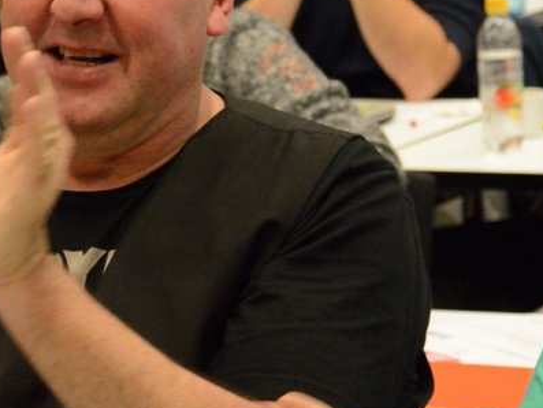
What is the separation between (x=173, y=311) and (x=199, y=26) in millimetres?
339

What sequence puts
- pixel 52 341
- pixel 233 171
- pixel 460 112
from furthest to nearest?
pixel 460 112
pixel 233 171
pixel 52 341

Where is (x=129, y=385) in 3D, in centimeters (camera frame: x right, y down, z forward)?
(-13, 16, 315)

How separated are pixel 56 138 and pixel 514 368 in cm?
180

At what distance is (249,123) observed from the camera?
12.6 ft

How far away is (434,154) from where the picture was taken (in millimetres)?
7168

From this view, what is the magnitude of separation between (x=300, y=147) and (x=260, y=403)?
50 centimetres

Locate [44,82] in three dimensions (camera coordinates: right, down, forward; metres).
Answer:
(-0.20, -0.10, 3.07)

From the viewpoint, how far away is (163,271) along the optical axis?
359cm

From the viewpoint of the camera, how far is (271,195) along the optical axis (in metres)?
3.63

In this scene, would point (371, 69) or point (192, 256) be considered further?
point (371, 69)

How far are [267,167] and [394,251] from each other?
17 cm

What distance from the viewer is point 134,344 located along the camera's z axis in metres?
3.18

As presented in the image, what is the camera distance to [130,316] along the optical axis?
140 inches

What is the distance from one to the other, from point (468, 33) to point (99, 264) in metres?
4.72

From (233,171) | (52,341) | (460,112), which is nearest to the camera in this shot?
(52,341)

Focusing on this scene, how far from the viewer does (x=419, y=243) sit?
12.4ft

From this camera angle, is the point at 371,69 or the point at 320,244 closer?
the point at 320,244

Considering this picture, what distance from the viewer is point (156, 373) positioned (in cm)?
318

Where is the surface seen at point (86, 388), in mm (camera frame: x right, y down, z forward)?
(-163, 163, 3153)

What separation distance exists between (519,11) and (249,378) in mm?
6604

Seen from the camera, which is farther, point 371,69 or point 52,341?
point 371,69

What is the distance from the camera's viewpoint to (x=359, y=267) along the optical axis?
3559 millimetres
